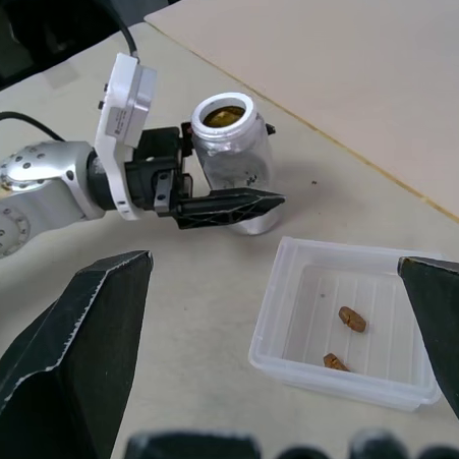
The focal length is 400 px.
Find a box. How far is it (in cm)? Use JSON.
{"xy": [318, 277], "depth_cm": 30.1}
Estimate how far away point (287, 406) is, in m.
0.248
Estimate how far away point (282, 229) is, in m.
0.336
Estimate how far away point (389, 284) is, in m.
0.284
